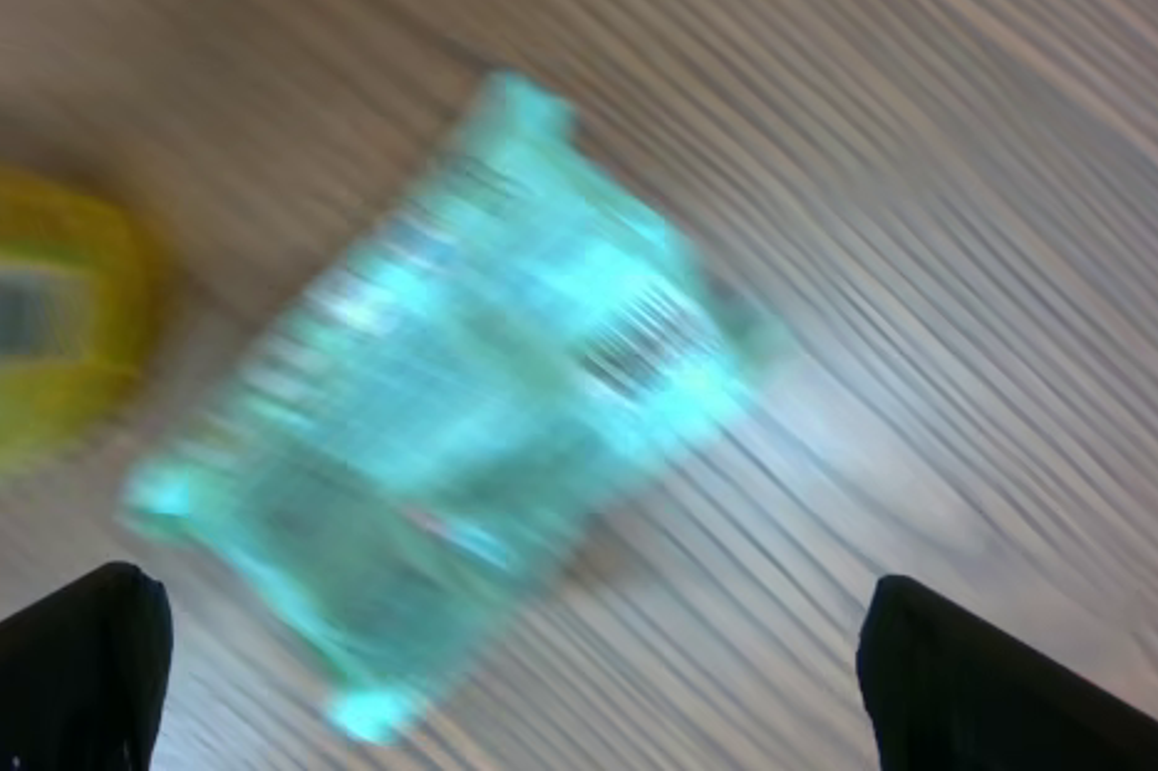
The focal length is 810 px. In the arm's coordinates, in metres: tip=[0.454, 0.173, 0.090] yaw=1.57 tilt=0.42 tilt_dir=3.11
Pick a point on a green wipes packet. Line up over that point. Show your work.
Green wipes packet: pixel (487, 375)
Where the gripper would land: (497, 470)
Error right in the picture ≈ -0.002 m
Error up in the picture ≈ 0.021 m
Picture right, in the arm's axes = (cos(yaw), sin(yaw)) = (cos(1.57), sin(1.57)) = (0.001, 1.000)
Picture up, in the arm's axes = (-sin(yaw), cos(yaw)) = (-1.000, 0.001)
Move = error right × picture right + error up × picture up = -0.002 × (0.001, 1.000) + 0.021 × (-1.000, 0.001) = (-0.021, -0.002) m
Goal = tip + move = (0.454, 0.173) + (-0.021, -0.002) = (0.433, 0.171) m
Distance to move = √((-0.021)² + (-0.002)²) = 0.021 m
Already lined up (within 0.02 m)? 0.021 ≥ 0.02, so no
